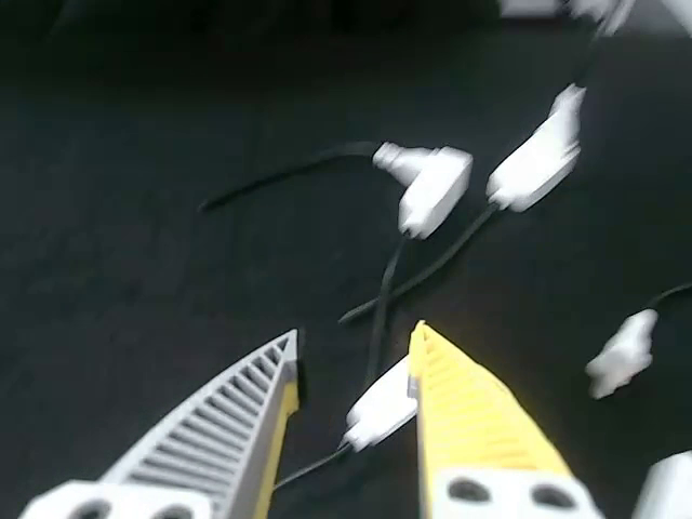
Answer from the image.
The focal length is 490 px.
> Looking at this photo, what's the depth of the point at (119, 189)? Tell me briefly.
12.6 inches.
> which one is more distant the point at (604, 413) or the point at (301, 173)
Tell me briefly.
That's the point at (301, 173).
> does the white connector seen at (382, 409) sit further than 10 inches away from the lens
nope
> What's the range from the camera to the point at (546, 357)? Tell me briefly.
That's 9.7 inches.
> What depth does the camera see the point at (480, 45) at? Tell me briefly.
The camera is 15.5 inches from the point at (480, 45).
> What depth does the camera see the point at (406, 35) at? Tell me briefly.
15.9 inches, roughly.
